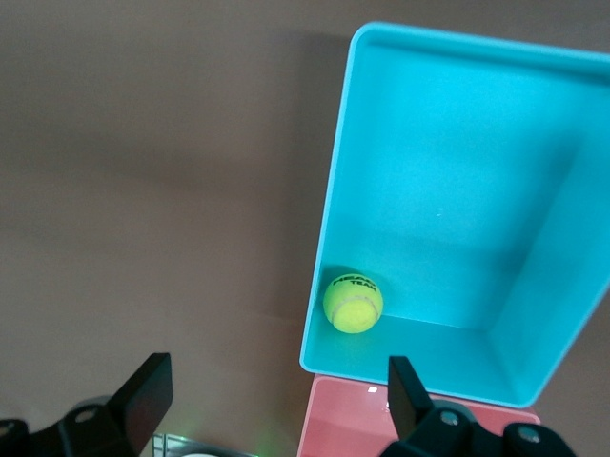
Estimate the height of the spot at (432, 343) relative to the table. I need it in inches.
1.2
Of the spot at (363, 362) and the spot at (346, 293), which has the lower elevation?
spot at (346, 293)
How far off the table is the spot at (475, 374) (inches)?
2.4
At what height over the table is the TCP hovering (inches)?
9.6
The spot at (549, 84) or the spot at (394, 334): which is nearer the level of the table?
spot at (549, 84)
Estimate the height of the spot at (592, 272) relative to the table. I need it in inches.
2.6
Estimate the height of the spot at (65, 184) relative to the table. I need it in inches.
0.0
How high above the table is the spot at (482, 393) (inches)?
3.3
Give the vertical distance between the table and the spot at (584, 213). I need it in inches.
1.1
